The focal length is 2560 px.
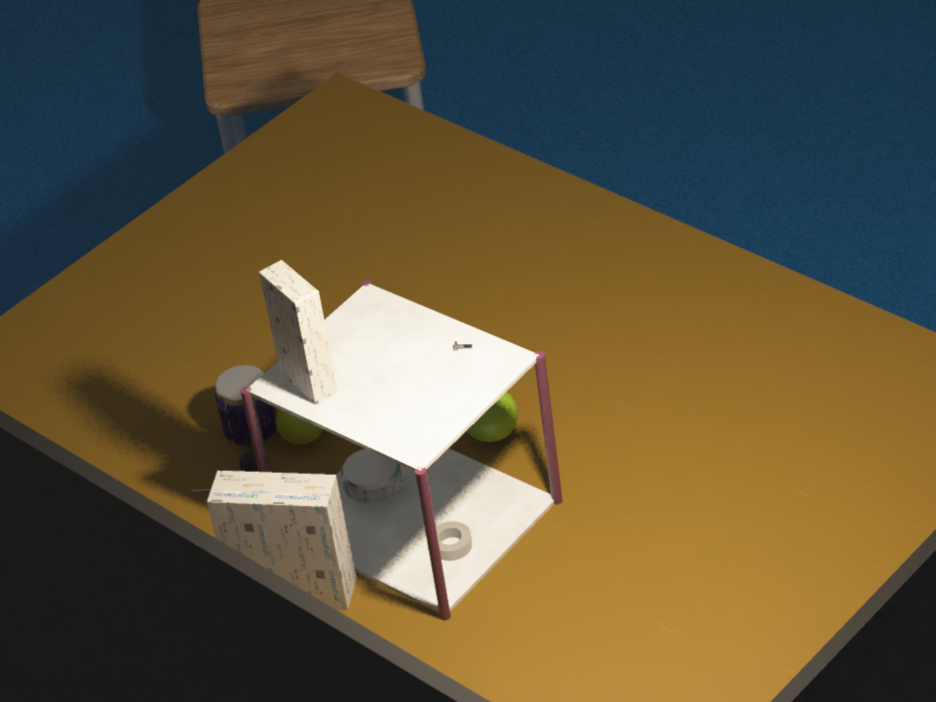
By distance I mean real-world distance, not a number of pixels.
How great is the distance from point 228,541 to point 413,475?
0.34m

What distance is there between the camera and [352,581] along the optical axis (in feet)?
11.47

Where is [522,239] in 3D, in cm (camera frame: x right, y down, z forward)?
(8.5, -17.6, 403.8)

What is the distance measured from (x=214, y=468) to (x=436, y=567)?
48.6cm

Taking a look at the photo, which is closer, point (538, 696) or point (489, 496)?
point (538, 696)

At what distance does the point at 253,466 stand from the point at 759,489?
28.35 inches

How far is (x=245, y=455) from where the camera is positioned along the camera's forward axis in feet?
12.04

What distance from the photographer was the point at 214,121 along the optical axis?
5.79 m

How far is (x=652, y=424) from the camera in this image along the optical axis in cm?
368.5

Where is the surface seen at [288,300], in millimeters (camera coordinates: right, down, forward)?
(-231, -64, 3286)

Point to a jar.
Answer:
(235, 409)

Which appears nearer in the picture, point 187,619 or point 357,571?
point 187,619

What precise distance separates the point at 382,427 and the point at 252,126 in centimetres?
252.0

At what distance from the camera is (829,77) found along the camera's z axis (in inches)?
222.51

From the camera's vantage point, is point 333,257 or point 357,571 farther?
point 333,257

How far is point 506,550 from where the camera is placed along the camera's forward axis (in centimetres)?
352.1

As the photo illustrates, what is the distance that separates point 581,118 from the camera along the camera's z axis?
5639mm

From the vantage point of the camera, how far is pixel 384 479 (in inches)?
141.75
